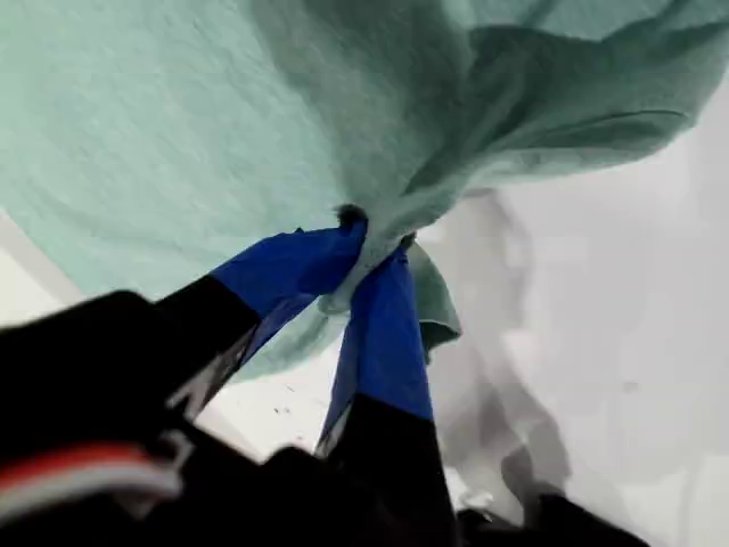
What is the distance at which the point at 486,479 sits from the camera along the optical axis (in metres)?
0.33

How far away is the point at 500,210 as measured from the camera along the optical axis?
0.741ft

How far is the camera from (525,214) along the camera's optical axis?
224 mm

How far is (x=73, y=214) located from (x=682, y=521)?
35.9 cm

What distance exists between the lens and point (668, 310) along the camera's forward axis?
226 millimetres

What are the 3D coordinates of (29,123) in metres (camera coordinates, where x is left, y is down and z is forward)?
(0.164, -0.075, 0.280)

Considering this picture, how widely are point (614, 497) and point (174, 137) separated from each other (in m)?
0.29

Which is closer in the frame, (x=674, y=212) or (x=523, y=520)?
(x=674, y=212)

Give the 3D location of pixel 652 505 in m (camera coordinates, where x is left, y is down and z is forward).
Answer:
(-0.150, 0.119, 0.291)

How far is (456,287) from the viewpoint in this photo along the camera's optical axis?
0.839 ft

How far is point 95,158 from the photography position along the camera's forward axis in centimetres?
27.9

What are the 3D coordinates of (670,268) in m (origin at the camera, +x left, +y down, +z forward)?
(-0.118, -0.002, 0.215)

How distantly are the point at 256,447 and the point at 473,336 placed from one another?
19.5 centimetres

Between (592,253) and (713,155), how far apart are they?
54 mm

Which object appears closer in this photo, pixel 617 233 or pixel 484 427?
pixel 617 233

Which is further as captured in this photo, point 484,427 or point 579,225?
point 484,427

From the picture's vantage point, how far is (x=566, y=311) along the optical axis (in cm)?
24.3

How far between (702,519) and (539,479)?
80mm

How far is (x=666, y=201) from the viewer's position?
20.1 centimetres

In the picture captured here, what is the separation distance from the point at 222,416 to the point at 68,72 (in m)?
0.23

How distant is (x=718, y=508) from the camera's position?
27.8cm
